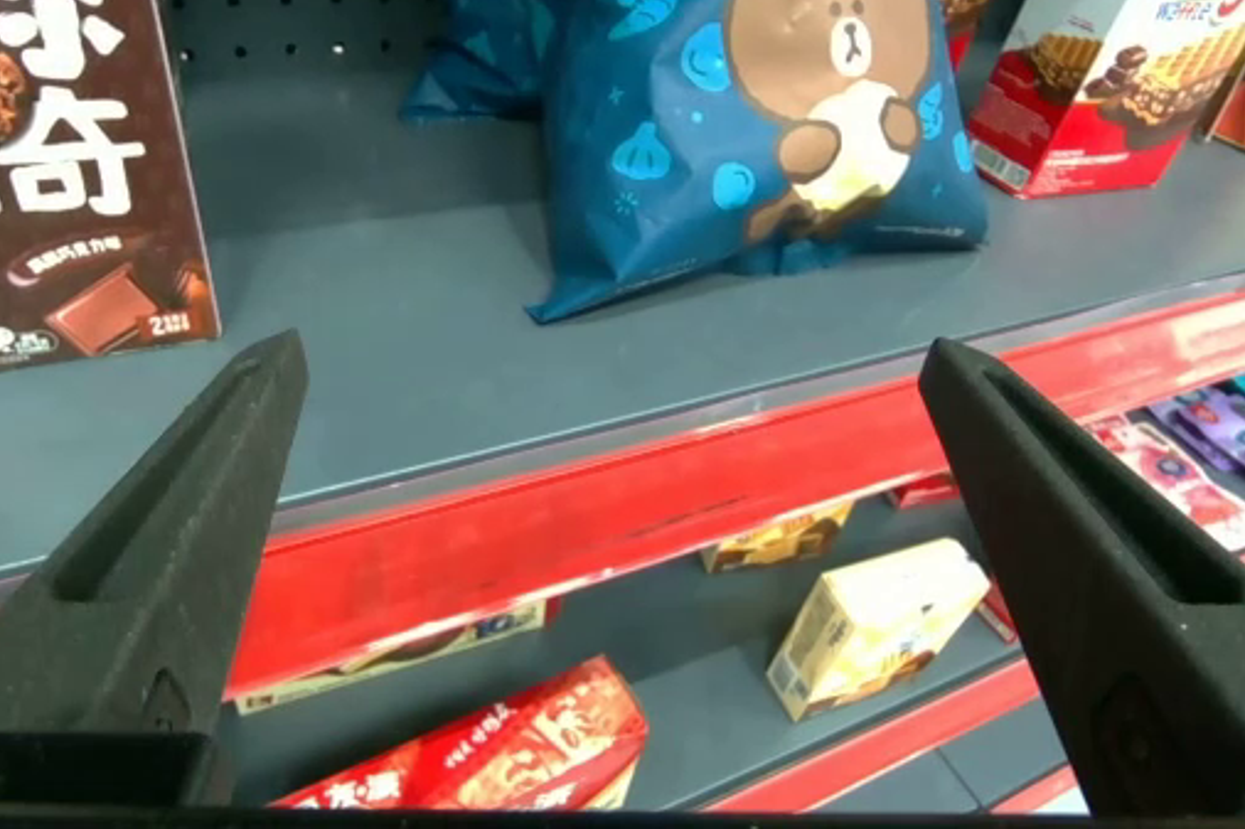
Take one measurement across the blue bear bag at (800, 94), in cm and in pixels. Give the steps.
Actual span ≈ 14.6 cm
Opposite edges: (546, 140), (951, 67)
Span in the image = √((951 − 546)² + (140 − 67)²) = 412 px
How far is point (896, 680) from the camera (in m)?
0.662
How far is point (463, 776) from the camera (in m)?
0.462
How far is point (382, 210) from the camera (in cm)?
33.0
